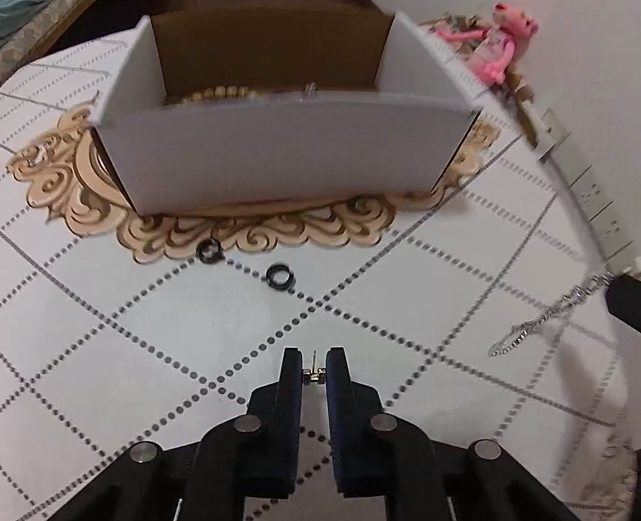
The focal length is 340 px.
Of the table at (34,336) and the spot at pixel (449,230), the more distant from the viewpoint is the spot at pixel (449,230).
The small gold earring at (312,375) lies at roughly 13.4 cm from the camera.
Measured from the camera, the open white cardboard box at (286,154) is 15.0 cm away.
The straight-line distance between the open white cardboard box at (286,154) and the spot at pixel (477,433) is 16.3 cm.
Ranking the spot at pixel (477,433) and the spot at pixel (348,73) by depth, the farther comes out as the spot at pixel (348,73).
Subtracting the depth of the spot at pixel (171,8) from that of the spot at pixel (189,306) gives -106.0 cm.
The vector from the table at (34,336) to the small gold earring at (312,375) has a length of 14.8 cm.
